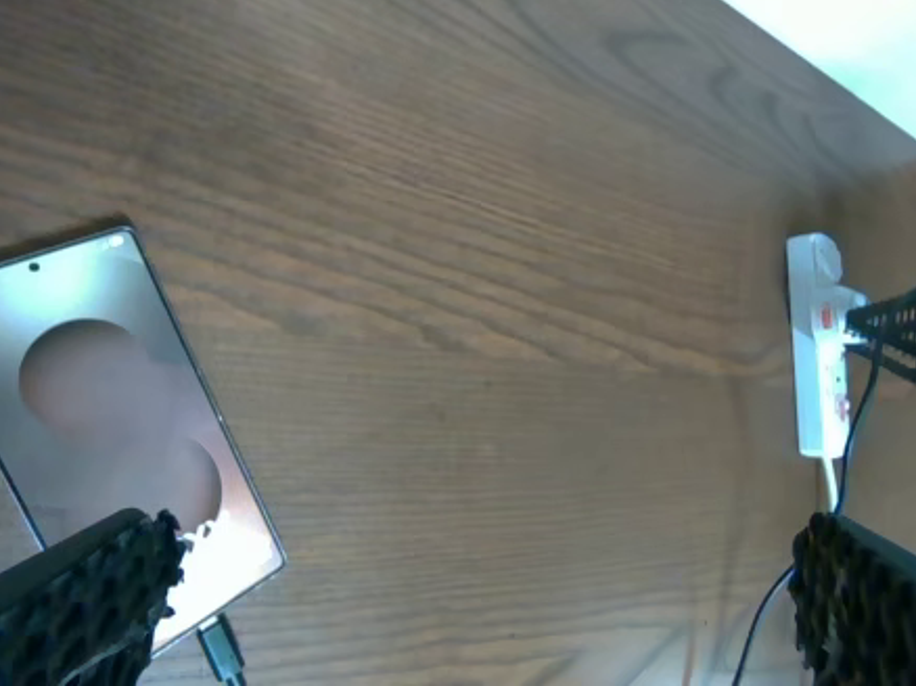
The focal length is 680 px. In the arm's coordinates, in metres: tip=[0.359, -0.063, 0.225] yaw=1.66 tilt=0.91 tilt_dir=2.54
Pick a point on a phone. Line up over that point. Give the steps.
Phone: at (51, 323)
Where the gripper would land: (118, 481)
Offset right in the image ≈ -0.030 m
Offset up in the image ≈ 0.059 m
Image right, in the arm's axes = (cos(yaw), sin(yaw)) = (cos(1.66), sin(1.66)) = (-0.089, 0.996)
Image up, in the arm's axes = (-sin(yaw), cos(yaw)) = (-0.996, -0.089)
Move = offset right × image right + offset up × image up = -0.030 × (-0.089, 0.996) + 0.059 × (-0.996, -0.089) = (-0.056, -0.035) m
Target = tip + move = (0.359, -0.063) + (-0.056, -0.035) = (0.303, -0.098) m
Length of the move = √((-0.056)² + (-0.035)²) = 0.066 m
Lined up to begin with (within 0.02 m)? 0.066 ≥ 0.02, so no
